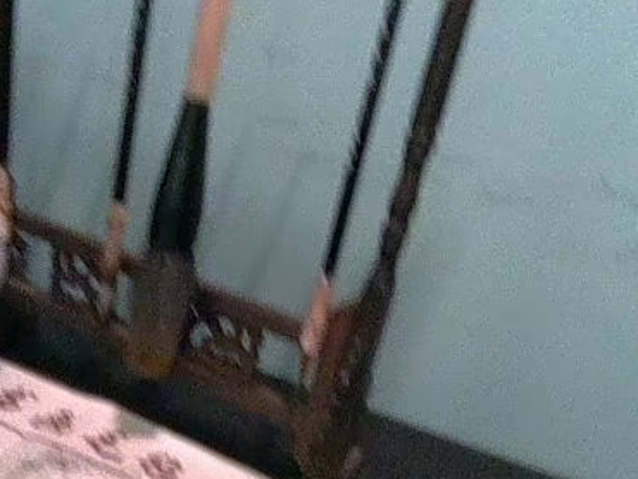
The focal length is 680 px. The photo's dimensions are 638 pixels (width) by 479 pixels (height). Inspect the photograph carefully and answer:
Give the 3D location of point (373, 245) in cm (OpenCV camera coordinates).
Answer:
(3.5, 0.5, 45.3)

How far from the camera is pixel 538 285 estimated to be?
428 millimetres

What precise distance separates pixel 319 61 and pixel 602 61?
0.162 metres

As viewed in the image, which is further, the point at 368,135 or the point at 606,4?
the point at 606,4

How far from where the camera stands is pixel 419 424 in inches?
18.35

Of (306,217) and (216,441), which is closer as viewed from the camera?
(216,441)

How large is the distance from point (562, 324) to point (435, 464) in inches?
4.63

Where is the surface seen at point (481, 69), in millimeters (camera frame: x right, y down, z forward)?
(94, -98, 414)

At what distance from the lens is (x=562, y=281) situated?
424 millimetres

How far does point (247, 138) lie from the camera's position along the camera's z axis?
1.525 feet

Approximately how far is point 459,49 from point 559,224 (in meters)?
0.176

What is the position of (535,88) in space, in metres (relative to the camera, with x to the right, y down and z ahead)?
(0.123, -0.085, 0.407)

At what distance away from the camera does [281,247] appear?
47.3 cm

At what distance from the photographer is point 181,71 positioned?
470 mm

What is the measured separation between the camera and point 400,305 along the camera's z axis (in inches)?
18.00

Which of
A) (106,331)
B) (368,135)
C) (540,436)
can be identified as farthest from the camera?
(540,436)

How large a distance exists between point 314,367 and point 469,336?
0.520ft

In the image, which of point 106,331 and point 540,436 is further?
point 540,436

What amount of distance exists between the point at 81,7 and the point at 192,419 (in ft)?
0.974

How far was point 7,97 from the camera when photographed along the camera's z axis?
14.52 inches

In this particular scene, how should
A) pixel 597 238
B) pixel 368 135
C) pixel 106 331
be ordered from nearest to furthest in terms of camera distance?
pixel 368 135 < pixel 106 331 < pixel 597 238

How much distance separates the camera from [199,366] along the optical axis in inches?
14.02

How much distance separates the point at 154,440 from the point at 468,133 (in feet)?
0.855
